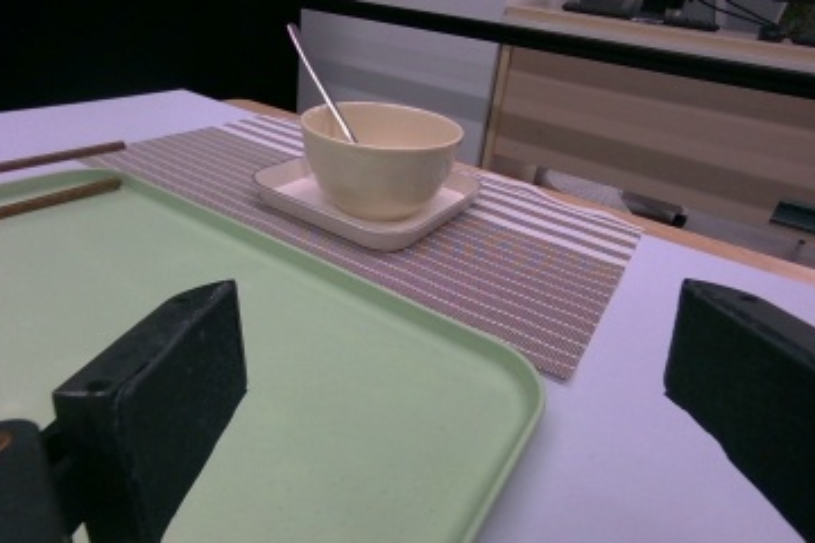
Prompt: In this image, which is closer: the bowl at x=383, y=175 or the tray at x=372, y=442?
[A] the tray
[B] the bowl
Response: A

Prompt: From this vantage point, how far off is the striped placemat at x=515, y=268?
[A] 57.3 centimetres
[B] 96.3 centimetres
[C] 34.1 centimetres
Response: C

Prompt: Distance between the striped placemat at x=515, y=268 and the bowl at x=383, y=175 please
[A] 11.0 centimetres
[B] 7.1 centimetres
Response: A

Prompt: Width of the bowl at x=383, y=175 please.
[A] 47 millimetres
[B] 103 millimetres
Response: B

